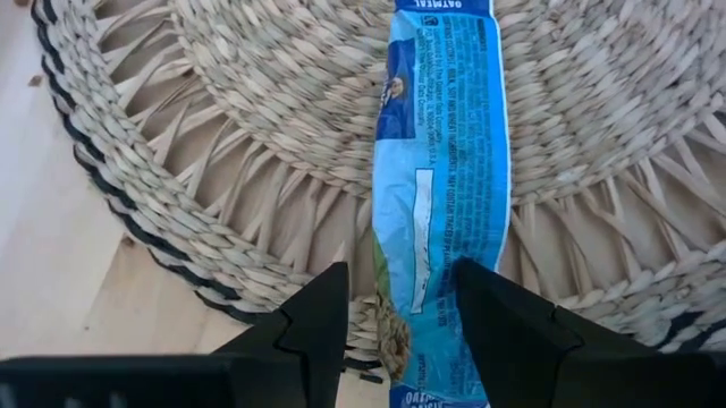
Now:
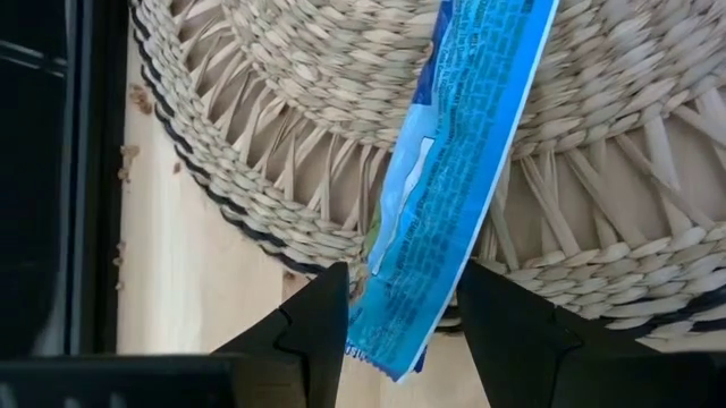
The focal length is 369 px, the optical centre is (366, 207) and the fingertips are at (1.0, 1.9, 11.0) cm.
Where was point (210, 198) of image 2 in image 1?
[66, 130]
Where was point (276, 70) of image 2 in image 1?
[193, 32]
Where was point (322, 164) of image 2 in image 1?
[207, 142]
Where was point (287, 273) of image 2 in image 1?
[127, 238]
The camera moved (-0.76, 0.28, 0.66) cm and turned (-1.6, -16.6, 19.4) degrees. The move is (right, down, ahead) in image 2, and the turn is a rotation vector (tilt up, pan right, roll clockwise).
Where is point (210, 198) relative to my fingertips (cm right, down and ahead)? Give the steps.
Match in image 1: (66, 130)
Lens distortion: small
With the camera's turn undone = (66, 130) rotated by (1.6, 16.6, -19.4) degrees = (203, 204)
Parallax in x = 203 - 210 = -7 px, too small to triangulate
Depth by eye ~ 18.0 cm
Right of the camera = (x - centre x) * depth / focal length = (210 - 366) * 18.0 / 369 = -7.6 cm
Down from the camera = (y - centre y) * depth / focal length = (198 - 207) * 18.0 / 369 = -0.4 cm
Offset = (right, down, depth) - fingertips = (-7.6, -0.4, 18.0) - (1.0, 1.9, 11.0) = (-8.6, -2.3, 7.0) cm
If I closed now, would that point be between the fingertips? no
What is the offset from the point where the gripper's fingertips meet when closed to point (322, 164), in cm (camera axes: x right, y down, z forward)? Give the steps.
Match in image 1: (207, 142)
Lens distortion: small, but there's too little parallax to triangulate reliably
Depth by eye ~ 14.8 cm
Right of the camera = (x - centre x) * depth / focal length = (322 - 366) * 14.8 / 369 = -1.8 cm
Down from the camera = (y - centre y) * depth / focal length = (164 - 207) * 14.8 / 369 = -1.7 cm
Offset = (right, down, depth) - fingertips = (-1.8, -1.7, 14.8) - (1.0, 1.9, 11.0) = (-2.8, -3.6, 3.8) cm
If I closed now, would that point be between the fingertips? no
